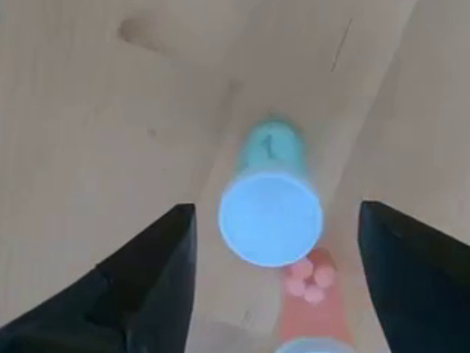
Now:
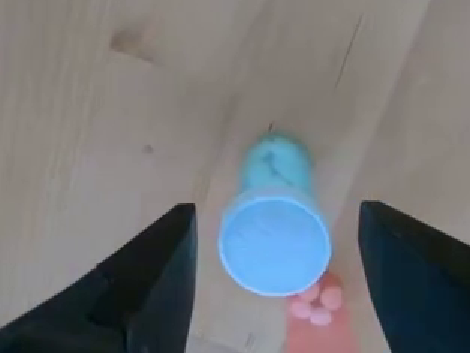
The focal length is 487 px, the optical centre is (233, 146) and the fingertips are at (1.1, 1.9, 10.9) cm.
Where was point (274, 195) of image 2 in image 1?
[271, 172]
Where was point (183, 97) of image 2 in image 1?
[185, 85]
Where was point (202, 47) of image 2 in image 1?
[204, 37]
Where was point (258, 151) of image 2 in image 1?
[257, 134]
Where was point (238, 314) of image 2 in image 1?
[236, 293]
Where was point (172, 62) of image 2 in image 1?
[176, 51]
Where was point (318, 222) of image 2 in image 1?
[312, 197]
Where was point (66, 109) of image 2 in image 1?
[75, 97]
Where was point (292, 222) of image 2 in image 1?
[288, 199]
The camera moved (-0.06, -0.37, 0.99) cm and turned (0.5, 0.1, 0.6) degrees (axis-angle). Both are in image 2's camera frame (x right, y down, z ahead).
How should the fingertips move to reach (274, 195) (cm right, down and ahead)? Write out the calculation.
Same point in image 1: (271, 172)
Lens distortion: small
Corrected for the turn = (271, 172) rotated by (-0.5, -0.1, -0.6) degrees = (270, 176)
Parallax in y = 176 - 195 = -19 px
Pixels from centre = 176 - 146 = 30 px
Depth = (focal length · move down - pixels from centre · move ahead) / parallax = (487 · (-0.37) - 30 · 0.99) / (-19) = (-180.19 - 29.7) / (-19) = -209.89 / (-19) = 11.0 cm
Right of the camera = (x - centre x) · depth / focal length = (274 - 233) · 11.0 / 487 = 0.9 cm
Down from the camera = (y - centre y) · depth / focal length = (195 - 146) · 11.0 / 487 = 1.1 cm
From the fingertips = (right, down, depth) - fingertips = (0.9, 1.1, 11.0) - (1.1, 1.9, 10.9) = (-0.2, -0.8, 0.1) cm
Between the fingers? yes
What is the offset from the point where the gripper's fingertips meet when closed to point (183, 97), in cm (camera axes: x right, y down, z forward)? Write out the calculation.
Same point in image 1: (185, 85)
Lens distortion: small
Corrected for the turn = (185, 85) rotated by (-0.5, -0.1, -0.6) degrees = (184, 90)
Parallax in y = 90 - 97 = -7 px, too small to triangulate
Depth by eye ≈ 16.4 cm
Right of the camera = (x - centre x) · depth / focal length = (183 - 233) · 16.4 / 487 = -1.7 cm
Down from the camera = (y - centre y) · depth / focal length = (97 - 146) · 16.4 / 487 = -1.7 cm
From the fingertips = (right, down, depth) - fingertips = (-1.7, -1.7, 16.4) - (1.1, 1.9, 10.9) = (-2.8, -3.6, 5.5) cm
Between the fingers? no
